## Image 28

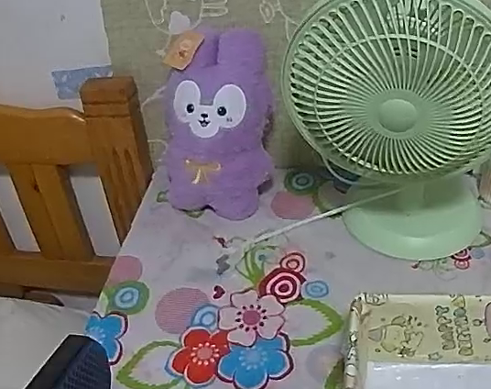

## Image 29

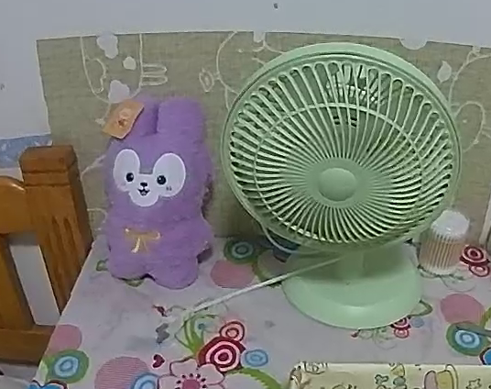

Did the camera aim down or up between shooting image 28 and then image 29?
up
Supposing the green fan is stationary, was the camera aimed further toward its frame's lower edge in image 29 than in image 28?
no
